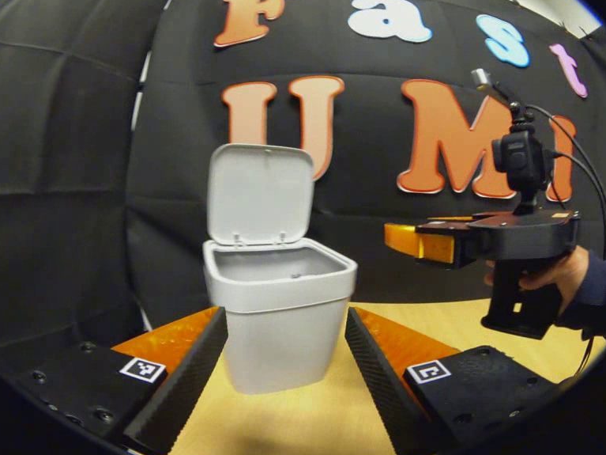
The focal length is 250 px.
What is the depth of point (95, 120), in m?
0.569
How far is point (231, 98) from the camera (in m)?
0.708
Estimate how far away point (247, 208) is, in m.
0.496
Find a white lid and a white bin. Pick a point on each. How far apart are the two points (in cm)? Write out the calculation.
White lid: at (260, 190), depth ≈ 49.8 cm
White bin: at (267, 282), depth ≈ 31.2 cm
Offset in the image plane ≈ 14.2 cm
Depth offset = 49.8 − 31.2 = 18.6 cm
Straight-line distance = √(offset in the image plane² + depth offset²) = √(14.2² + 18.6²) = 23.4 cm
